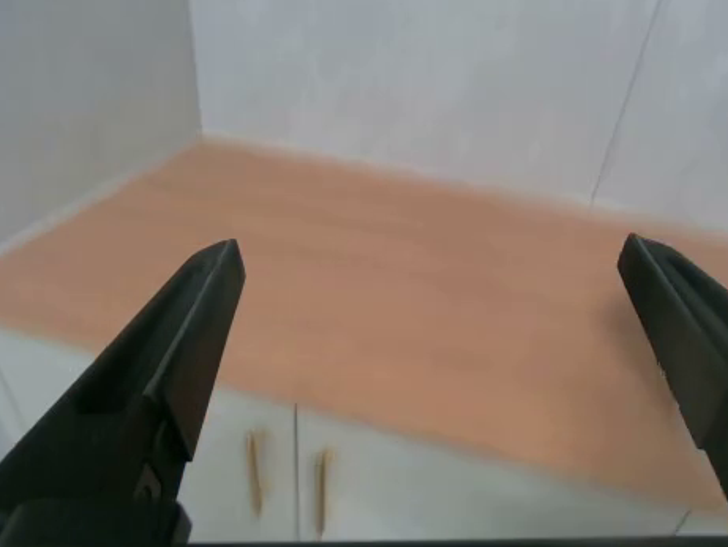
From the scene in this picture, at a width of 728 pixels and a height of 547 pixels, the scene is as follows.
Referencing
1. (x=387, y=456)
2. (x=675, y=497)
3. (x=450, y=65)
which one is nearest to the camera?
(x=675, y=497)

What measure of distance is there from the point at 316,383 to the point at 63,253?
398 mm

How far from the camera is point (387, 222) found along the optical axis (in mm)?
814

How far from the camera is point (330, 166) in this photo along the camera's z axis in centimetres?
97.6

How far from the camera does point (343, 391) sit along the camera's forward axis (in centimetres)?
51.6

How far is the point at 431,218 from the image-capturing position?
2.726ft

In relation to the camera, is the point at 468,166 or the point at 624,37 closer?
the point at 624,37

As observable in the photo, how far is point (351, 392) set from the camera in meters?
0.515

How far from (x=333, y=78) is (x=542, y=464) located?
0.754 m

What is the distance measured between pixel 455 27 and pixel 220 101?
1.578 feet

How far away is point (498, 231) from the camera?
81.8cm

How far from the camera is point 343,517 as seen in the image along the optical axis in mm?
646

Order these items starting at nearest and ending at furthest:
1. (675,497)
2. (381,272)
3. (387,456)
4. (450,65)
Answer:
(675,497) < (387,456) < (381,272) < (450,65)

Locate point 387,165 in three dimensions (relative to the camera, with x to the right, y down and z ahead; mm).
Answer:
(48, -211, 1011)

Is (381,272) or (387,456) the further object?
(381,272)

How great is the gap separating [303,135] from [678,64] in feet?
2.184

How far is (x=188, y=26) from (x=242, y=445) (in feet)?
2.530

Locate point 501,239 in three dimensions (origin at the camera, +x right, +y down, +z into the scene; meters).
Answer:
(0.215, -0.053, 0.794)

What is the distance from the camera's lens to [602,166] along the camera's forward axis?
2.987ft

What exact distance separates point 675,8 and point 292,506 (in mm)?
899

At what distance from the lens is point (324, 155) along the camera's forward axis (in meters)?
1.022

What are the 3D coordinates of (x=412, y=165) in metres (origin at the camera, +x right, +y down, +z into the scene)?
(0.097, -0.211, 1.005)

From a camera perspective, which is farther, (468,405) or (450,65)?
(450,65)
